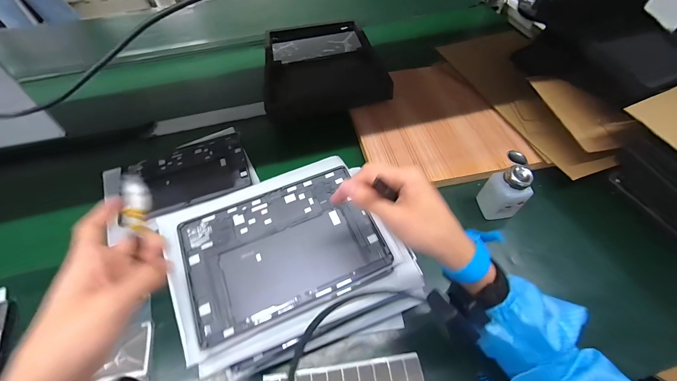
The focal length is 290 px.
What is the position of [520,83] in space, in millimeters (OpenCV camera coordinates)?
(381, -223, 608)

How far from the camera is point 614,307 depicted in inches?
18.29

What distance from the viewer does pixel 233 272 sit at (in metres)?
0.378

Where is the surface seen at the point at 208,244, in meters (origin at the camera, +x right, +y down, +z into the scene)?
(-0.177, 0.073, 0.395)

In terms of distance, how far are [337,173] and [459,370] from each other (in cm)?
32.8

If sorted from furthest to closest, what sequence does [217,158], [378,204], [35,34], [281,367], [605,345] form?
1. [35,34]
2. [217,158]
3. [605,345]
4. [281,367]
5. [378,204]

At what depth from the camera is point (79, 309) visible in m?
0.194

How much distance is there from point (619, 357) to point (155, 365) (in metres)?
0.691

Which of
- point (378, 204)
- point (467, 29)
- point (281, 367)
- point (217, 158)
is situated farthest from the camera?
point (467, 29)

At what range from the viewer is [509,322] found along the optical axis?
0.292 meters

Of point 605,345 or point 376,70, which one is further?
point 376,70

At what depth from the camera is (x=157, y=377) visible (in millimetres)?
411

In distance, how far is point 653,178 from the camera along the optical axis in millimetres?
483

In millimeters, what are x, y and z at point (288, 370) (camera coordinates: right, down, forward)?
(-70, 253, 408)

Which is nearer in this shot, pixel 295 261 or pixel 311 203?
pixel 295 261

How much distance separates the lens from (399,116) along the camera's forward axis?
652 mm

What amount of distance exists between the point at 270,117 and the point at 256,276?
0.418m

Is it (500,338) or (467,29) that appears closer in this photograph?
(500,338)

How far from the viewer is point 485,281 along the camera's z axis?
0.282 m

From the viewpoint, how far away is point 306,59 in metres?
0.801

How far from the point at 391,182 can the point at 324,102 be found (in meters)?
0.457

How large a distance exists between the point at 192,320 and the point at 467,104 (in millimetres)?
677

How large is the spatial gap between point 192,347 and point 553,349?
378mm
